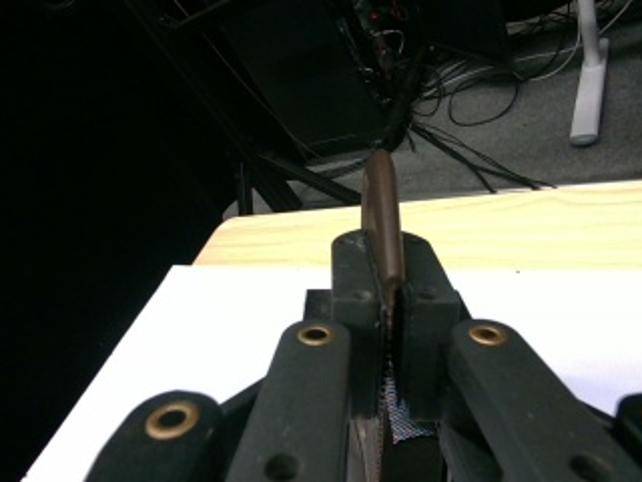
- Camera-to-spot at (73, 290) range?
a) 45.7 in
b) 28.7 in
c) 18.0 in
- a
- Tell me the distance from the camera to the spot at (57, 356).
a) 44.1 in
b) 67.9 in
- a
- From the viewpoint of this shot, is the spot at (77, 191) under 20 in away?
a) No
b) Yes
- a
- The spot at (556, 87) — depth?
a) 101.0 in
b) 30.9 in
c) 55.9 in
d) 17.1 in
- c
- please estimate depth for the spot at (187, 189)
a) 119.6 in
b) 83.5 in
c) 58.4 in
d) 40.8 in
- c
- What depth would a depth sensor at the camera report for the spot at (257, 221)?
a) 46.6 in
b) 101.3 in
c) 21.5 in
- c
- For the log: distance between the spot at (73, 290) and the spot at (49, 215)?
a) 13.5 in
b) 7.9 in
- b
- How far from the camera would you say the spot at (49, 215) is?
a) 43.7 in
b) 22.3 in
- a
